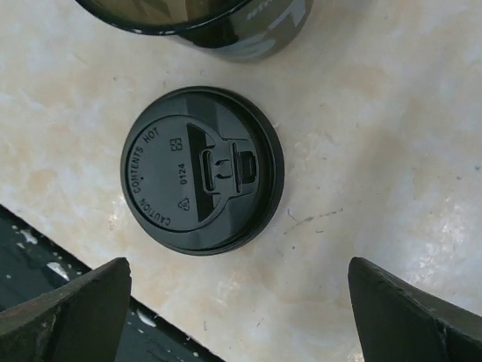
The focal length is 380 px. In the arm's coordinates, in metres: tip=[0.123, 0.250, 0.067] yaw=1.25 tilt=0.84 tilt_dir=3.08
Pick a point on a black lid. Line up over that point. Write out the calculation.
Black lid: at (201, 162)
Spot straight below the gripper: (269, 245)
Gap right in the image ≈ -0.032 m
Gap up in the image ≈ 0.042 m
Image right, in the arm's axes = (cos(yaw), sin(yaw)) = (cos(1.25), sin(1.25)) = (0.315, 0.949)
Image up, in the arm's axes = (-sin(yaw), cos(yaw)) = (-0.949, 0.315)
Move = gap right · image right + gap up · image up = -0.032 · (0.315, 0.949) + 0.042 · (-0.949, 0.315) = (-0.050, -0.017) m
New position = tip + move = (0.123, 0.250) + (-0.050, -0.017) = (0.073, 0.233) m
Distance to move = √((-0.050)² + (-0.017)²) = 0.053 m
Lined up already (within 0.02 m)? 0.053 ≥ 0.02, so no
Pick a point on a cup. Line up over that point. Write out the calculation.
Cup: at (242, 30)
Spot straight below the gripper: (269, 245)
Gap right in the image ≈ 0.006 m (measured parallel to the ground, though from here the point appears left of the landing spot)
Gap up in the image ≈ 0.081 m
Image right, in the arm's axes = (cos(yaw), sin(yaw)) = (cos(1.25), sin(1.25)) = (0.315, 0.949)
Image up, in the arm's axes = (-sin(yaw), cos(yaw)) = (-0.949, 0.315)
Move = gap right · image right + gap up · image up = 0.006 · (0.315, 0.949) + 0.081 · (-0.949, 0.315) = (-0.075, 0.031) m
New position = tip + move = (0.123, 0.250) + (-0.075, 0.031) = (0.048, 0.281) m
Distance to move = √((-0.075)² + 0.031²) = 0.081 m
Lined up already (within 0.02 m)? 0.081 ≥ 0.02, so no
